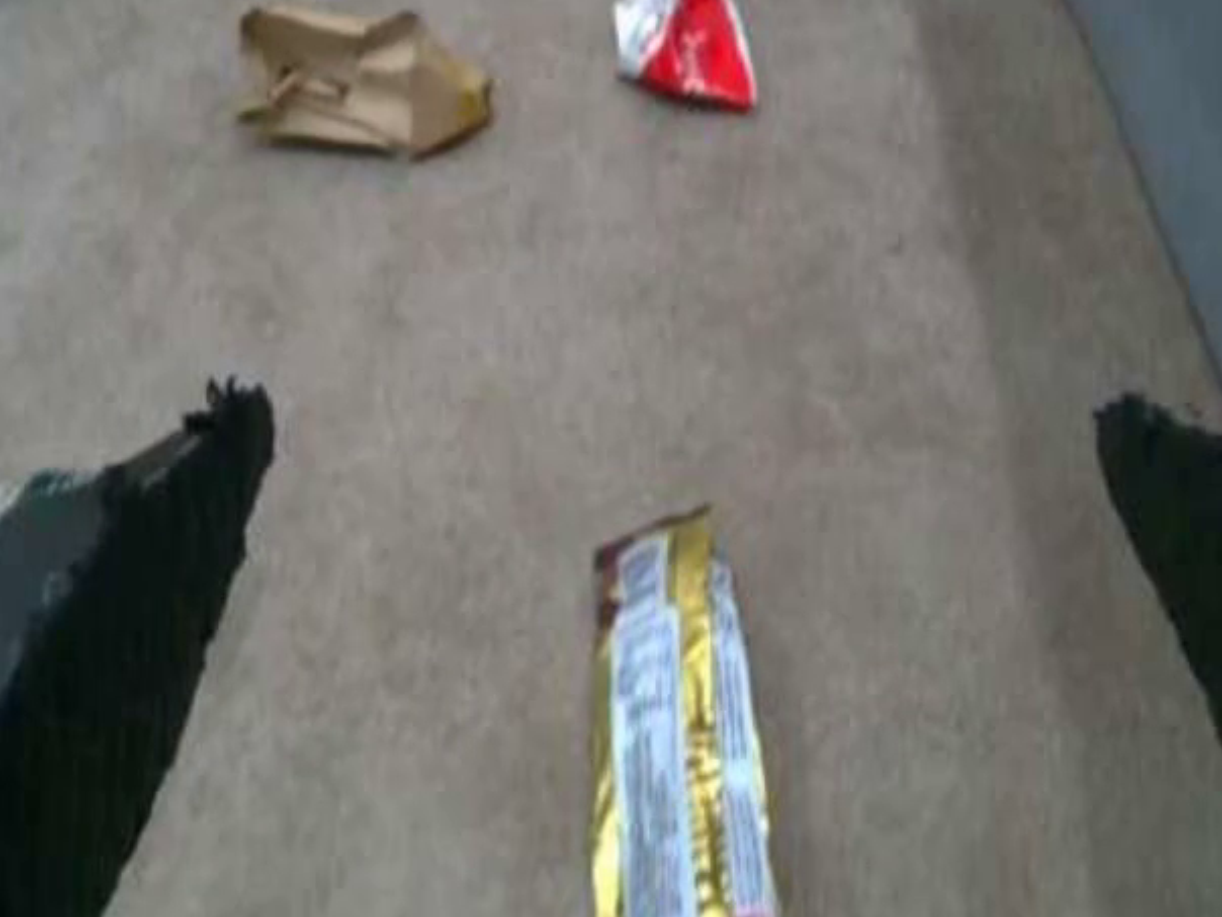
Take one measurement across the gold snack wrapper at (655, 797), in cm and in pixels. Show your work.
True size ≈ 7.0 cm
Opposite edges: (593, 807), (766, 782)
Size in pixels = √((766 − 593)² + (807 − 782)²) = 175 px
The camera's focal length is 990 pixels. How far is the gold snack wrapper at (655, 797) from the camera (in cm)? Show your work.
Depth = focal length × true size ÷ size in pixels = 990 × 7.0 ÷ 175 = 39.6 cm
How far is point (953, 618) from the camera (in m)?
0.457
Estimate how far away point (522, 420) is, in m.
0.544
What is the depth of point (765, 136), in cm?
70.6
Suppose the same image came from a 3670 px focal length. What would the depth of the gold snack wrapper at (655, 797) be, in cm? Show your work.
Depth = focal length × true size ÷ size in pixels = 3670 × 7.0 ÷ 175 = 146.8 cm
